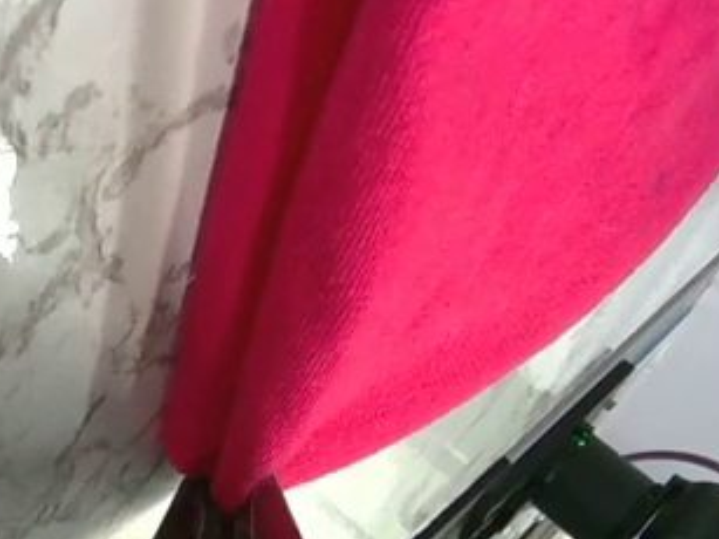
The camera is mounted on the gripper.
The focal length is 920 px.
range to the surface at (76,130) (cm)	7.8
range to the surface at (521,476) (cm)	56.9
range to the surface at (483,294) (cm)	16.8
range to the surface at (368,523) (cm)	32.0
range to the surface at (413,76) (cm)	9.8
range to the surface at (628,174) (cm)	19.1
